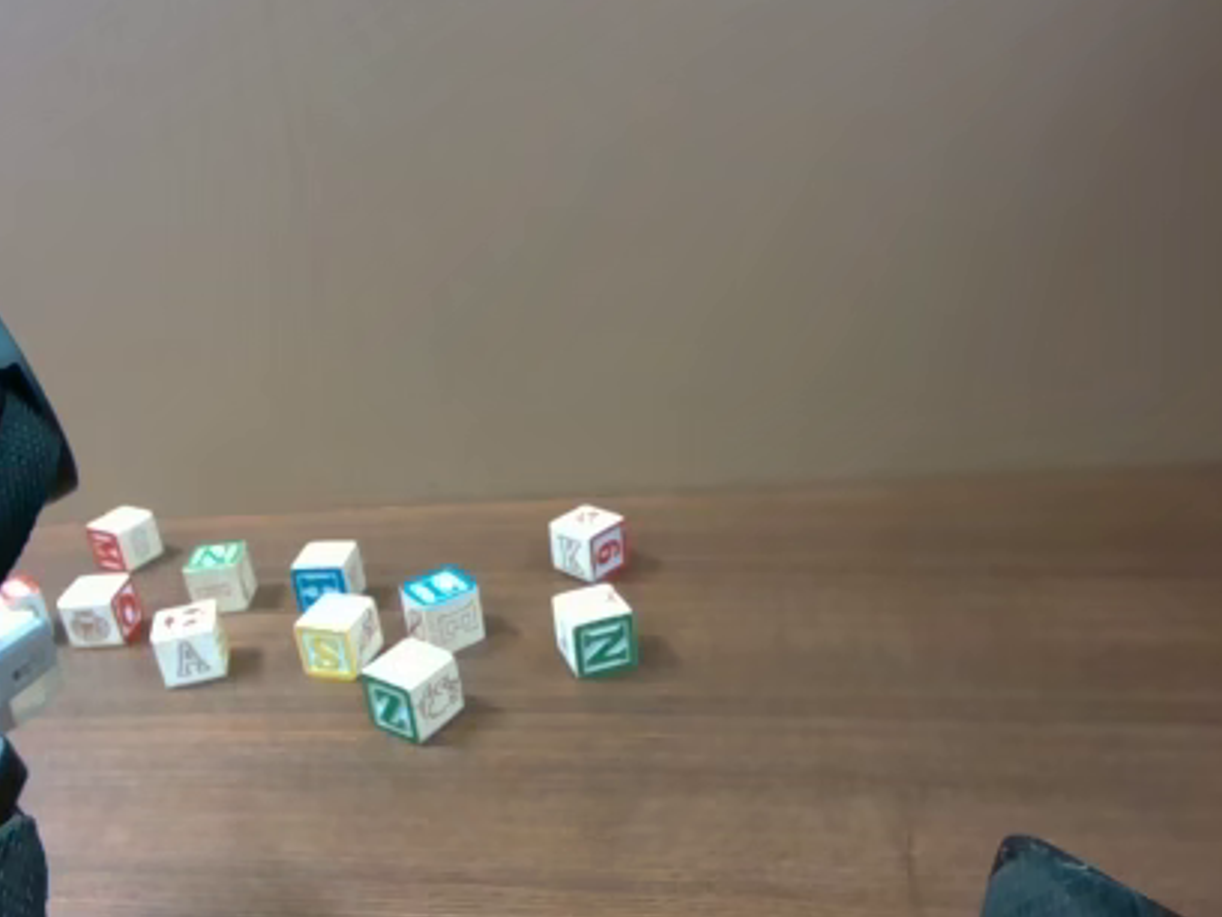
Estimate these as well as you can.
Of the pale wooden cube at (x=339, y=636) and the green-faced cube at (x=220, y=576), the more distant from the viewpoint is the green-faced cube.
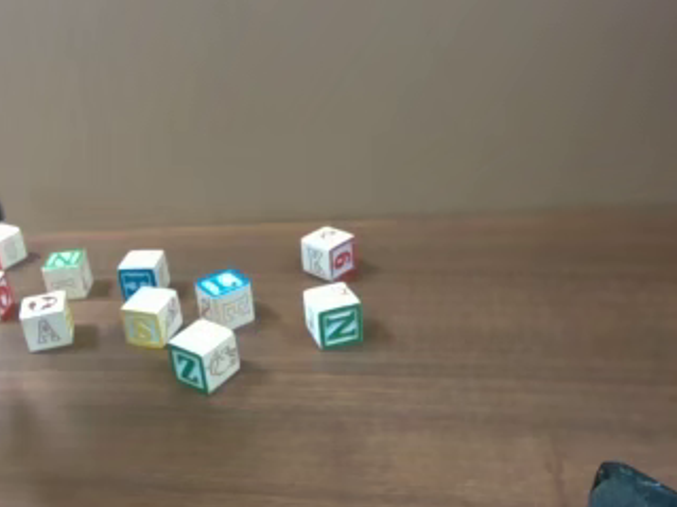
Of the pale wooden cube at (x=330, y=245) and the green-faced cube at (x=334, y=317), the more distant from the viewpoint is the pale wooden cube.
